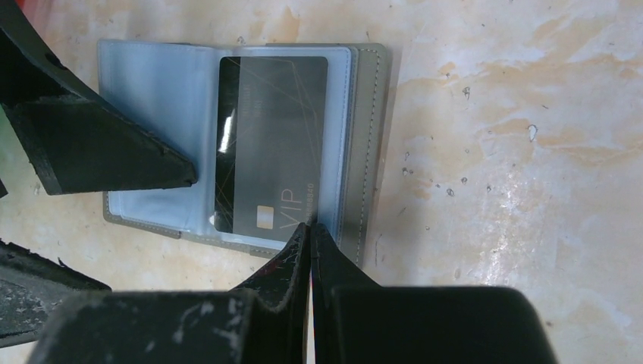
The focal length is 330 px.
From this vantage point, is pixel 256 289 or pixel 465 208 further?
pixel 465 208

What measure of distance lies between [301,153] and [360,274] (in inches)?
2.89

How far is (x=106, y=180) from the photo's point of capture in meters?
0.163

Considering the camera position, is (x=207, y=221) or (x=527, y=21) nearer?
(x=527, y=21)

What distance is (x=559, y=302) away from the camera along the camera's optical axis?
0.430ft

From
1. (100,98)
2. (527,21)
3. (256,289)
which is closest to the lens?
(256,289)

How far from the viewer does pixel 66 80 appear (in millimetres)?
145

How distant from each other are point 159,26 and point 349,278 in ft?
0.580

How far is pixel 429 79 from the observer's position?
141mm

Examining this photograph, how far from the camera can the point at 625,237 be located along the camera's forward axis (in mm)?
123

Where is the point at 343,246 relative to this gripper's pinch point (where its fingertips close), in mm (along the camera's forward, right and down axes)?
(4, 14, 8)

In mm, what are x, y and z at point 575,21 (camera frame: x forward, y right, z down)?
(124, 97, -62)

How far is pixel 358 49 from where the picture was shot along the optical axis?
5.61 inches

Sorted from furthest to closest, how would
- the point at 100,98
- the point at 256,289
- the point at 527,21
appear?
the point at 100,98, the point at 527,21, the point at 256,289

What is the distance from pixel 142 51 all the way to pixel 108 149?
0.052m

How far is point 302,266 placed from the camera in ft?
0.322

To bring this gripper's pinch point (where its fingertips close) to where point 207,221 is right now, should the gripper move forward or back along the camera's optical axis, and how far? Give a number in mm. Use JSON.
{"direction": "forward", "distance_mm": 19}

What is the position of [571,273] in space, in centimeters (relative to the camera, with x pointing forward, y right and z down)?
(12.9, 10.0, 3.6)

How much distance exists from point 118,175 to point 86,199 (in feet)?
0.210

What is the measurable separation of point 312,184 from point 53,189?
13.4 centimetres

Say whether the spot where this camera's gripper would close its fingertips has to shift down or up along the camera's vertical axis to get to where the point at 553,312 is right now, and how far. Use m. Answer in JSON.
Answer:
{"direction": "down", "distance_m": 0.032}

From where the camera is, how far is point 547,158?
0.425ft

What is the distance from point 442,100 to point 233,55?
0.097 meters

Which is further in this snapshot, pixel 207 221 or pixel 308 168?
pixel 207 221

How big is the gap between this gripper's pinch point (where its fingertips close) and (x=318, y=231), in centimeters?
1.9

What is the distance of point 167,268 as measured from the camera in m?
0.188

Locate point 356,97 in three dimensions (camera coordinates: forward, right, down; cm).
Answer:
(14.3, 1.5, -3.8)
